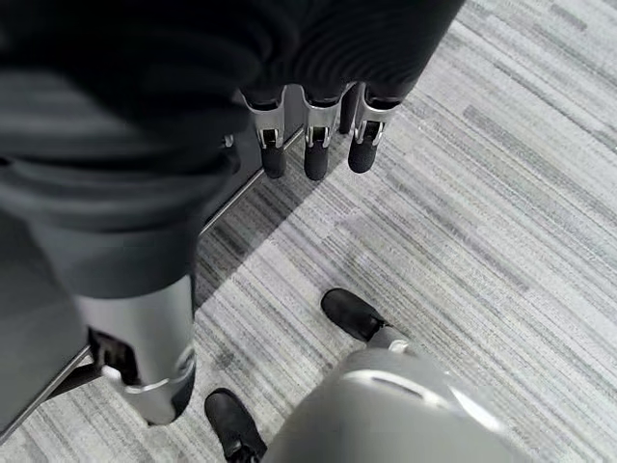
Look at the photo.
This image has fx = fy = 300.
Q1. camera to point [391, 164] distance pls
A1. 0.613 m.

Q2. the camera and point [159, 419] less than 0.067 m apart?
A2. No.

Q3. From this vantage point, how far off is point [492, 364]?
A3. 0.538 m.

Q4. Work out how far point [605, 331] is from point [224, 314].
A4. 0.691 m.

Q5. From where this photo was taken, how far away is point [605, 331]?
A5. 0.528 m.

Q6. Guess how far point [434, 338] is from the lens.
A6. 0.553 m.

